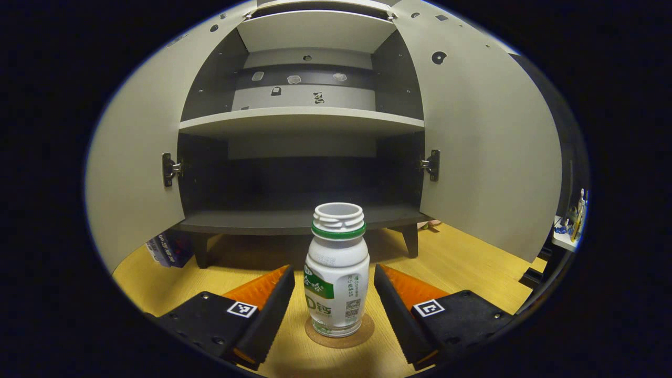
Which one is farther, camera-wise: the counter at pixel (462, 262) or the bottle at pixel (336, 273)?
A. the counter B. the bottle
A
Which one is farther, camera-wise: the spot at pixel (448, 235) or the spot at pixel (228, 283)?
A. the spot at pixel (448, 235) B. the spot at pixel (228, 283)
A
Which one is farther, camera-wise: the spot at pixel (385, 260) or the spot at pixel (229, 218)?
A. the spot at pixel (385, 260) B. the spot at pixel (229, 218)
A
Which one is farther, camera-wise: the cabinet at pixel (302, 123) or the spot at pixel (384, 114)?
A. the spot at pixel (384, 114) B. the cabinet at pixel (302, 123)
B
Which one is farther, camera-wise: the spot at pixel (268, 75) or the spot at pixel (470, 175)?
A. the spot at pixel (268, 75) B. the spot at pixel (470, 175)
A
how far between the counter at pixel (462, 262) and the cabinet at pixel (302, 123)
A. 29.4 in B. 43.8 in C. 65.2 in D. 19.8 in
D
How far would I have to move to get from the bottle at pixel (336, 273) to the spot at pixel (385, 260) in a straight line?
A. 21.1 in B. 11.0 in
B
How far apart are the spot at pixel (229, 218) and the spot at pixel (470, 175) in real space, point to point?
A. 34.3 in B. 16.8 in
B
